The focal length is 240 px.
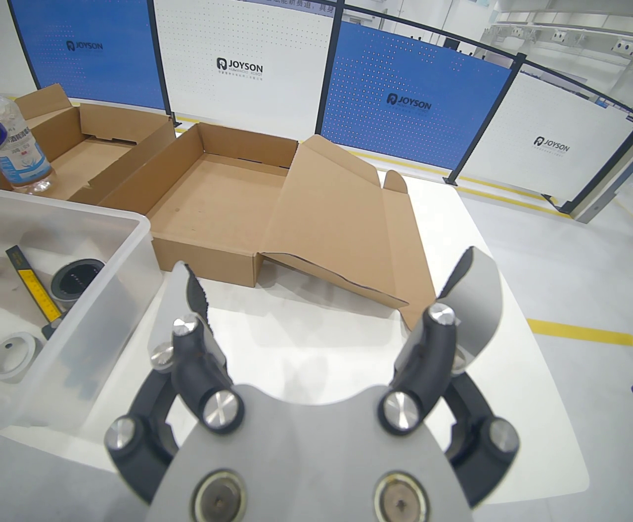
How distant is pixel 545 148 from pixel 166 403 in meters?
3.182

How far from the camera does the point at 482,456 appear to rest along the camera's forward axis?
57 millimetres

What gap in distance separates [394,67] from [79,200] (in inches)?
92.50

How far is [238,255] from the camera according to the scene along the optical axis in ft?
0.888

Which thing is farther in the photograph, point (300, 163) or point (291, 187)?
point (300, 163)

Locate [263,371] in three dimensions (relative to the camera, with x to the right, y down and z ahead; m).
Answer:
(-0.055, 0.128, 0.250)

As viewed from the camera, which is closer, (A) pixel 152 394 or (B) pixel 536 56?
(A) pixel 152 394

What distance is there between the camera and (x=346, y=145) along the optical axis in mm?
2397

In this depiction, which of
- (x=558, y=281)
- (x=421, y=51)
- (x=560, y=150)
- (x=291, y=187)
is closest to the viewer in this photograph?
(x=291, y=187)

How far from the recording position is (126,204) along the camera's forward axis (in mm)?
325

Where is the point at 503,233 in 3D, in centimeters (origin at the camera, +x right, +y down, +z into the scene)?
(158.8, -15.9, 194.0)

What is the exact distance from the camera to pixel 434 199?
0.545 m

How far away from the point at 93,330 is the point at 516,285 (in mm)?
2066

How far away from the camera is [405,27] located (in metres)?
1.772

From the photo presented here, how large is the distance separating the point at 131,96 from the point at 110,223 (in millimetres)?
3003

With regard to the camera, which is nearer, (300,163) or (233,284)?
(233,284)

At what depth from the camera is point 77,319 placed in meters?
0.165

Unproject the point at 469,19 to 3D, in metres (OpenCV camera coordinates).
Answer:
(1.512, -2.294, 2.113)

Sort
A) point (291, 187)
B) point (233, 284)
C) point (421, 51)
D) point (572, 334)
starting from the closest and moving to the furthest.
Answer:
1. point (233, 284)
2. point (291, 187)
3. point (572, 334)
4. point (421, 51)

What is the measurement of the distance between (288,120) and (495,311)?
257.8 centimetres

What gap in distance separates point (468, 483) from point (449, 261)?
0.413 meters

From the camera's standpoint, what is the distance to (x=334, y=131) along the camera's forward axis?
2313 millimetres

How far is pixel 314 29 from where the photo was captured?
69.40 inches
